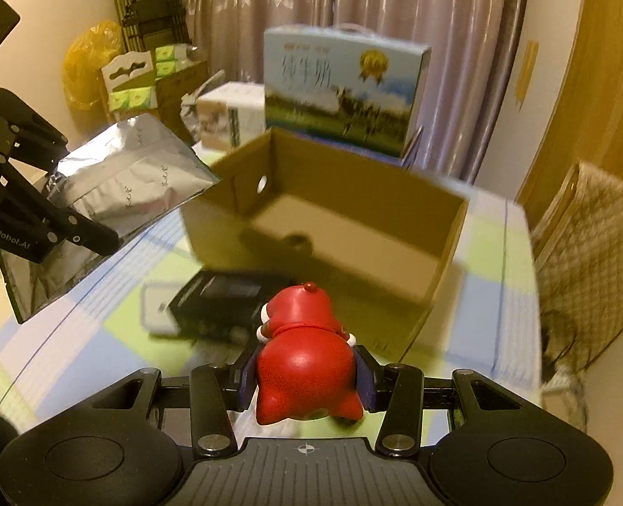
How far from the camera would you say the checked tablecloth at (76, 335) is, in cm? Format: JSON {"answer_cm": 34.8}
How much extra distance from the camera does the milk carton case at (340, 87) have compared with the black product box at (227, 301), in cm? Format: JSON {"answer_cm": 15.7}
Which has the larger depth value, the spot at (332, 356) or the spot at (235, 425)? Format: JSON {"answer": "spot at (235, 425)"}
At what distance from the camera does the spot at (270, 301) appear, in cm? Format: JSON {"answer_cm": 14.7}
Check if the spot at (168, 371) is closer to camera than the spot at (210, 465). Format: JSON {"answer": false}
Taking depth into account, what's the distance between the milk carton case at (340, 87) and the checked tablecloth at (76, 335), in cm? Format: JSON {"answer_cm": 56.4}
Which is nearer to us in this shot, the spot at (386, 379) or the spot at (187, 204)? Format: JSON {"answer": "spot at (386, 379)"}
